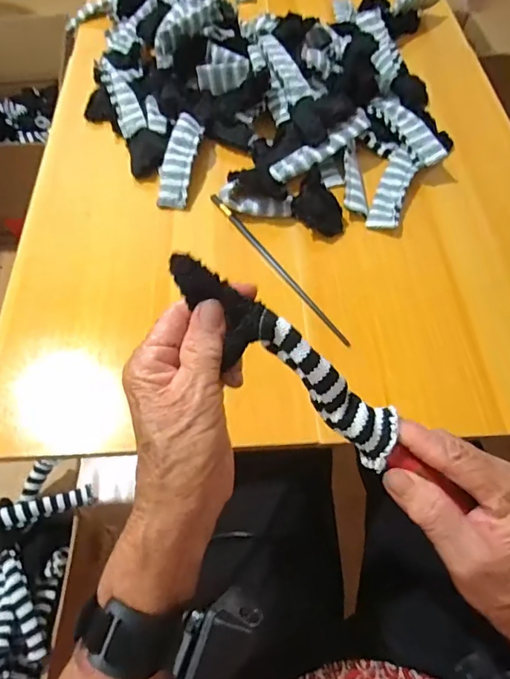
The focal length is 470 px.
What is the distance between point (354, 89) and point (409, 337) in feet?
1.10

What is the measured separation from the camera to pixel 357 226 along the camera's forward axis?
20.43 inches

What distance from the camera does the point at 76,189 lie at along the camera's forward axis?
1.823 ft

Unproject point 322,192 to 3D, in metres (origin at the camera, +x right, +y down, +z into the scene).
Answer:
(0.073, -0.160, 0.508)

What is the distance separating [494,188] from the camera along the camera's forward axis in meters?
0.55

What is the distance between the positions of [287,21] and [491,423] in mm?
550

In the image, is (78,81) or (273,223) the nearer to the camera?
(273,223)

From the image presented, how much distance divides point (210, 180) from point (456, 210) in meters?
0.28

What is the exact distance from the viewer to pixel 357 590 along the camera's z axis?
463mm

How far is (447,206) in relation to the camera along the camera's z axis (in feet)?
1.76

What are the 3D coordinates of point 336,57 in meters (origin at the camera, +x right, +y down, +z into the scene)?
(0.106, -0.367, 0.611)

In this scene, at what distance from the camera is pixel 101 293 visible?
482 millimetres

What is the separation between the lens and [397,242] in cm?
50.9

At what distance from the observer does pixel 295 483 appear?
48.3 cm

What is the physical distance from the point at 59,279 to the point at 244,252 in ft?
0.64

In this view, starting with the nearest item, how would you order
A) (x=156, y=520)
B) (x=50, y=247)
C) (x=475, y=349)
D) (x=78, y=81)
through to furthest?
(x=156, y=520) → (x=475, y=349) → (x=50, y=247) → (x=78, y=81)

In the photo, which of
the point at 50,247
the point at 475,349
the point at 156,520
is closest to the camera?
the point at 156,520

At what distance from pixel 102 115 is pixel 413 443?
1.879ft

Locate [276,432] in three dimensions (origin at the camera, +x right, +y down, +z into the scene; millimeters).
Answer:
(20, 84, 423)

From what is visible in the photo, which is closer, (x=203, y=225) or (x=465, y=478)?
(x=465, y=478)

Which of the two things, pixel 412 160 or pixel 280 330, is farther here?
pixel 412 160

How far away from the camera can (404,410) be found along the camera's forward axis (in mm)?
411

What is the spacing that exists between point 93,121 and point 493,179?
1.665ft
